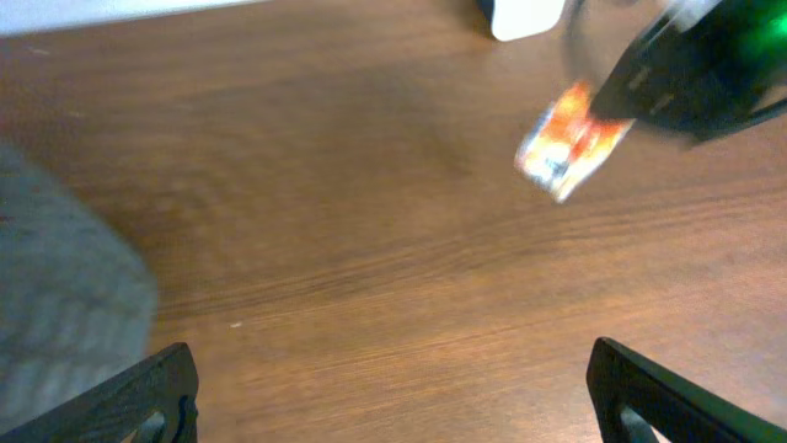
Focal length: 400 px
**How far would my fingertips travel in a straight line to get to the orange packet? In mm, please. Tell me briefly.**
The orange packet lies roughly 248 mm from the fingertips.

